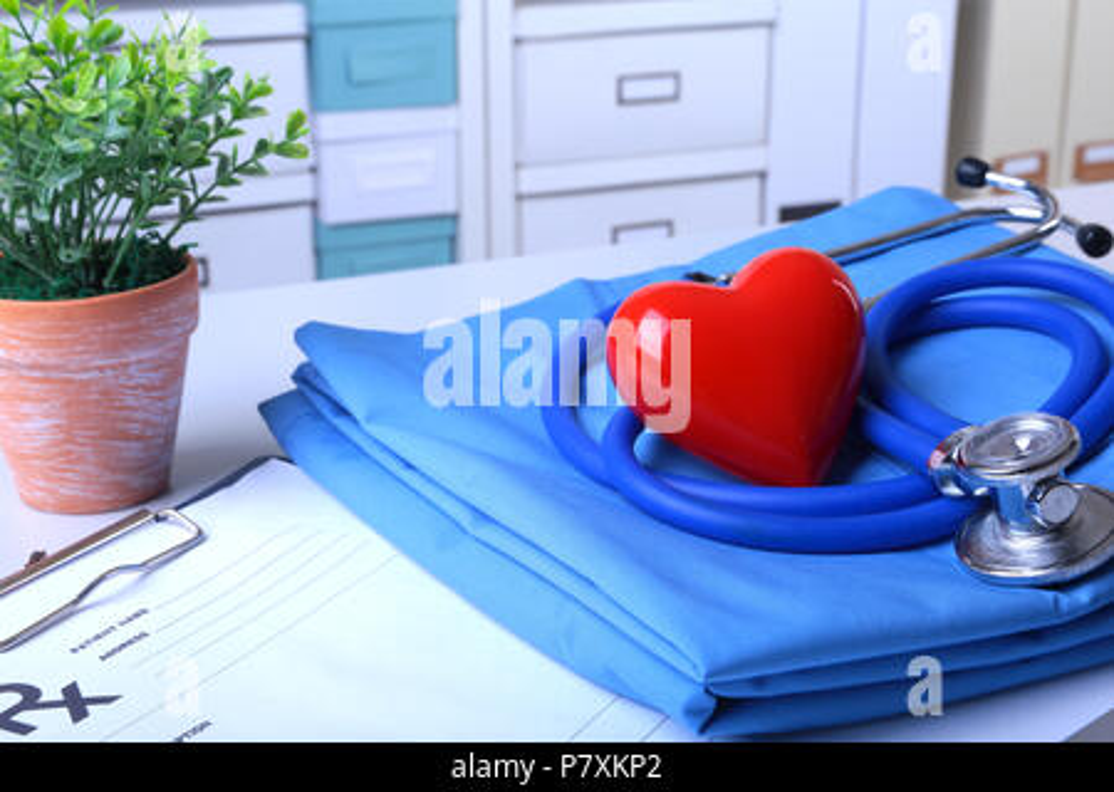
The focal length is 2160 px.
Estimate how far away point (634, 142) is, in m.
2.592
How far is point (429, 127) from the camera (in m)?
2.489
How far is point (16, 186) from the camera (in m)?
1.318
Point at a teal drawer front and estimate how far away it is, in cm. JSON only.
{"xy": [384, 246], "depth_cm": 252.4}
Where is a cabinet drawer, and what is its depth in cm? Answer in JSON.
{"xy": [642, 95], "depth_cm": 257.2}
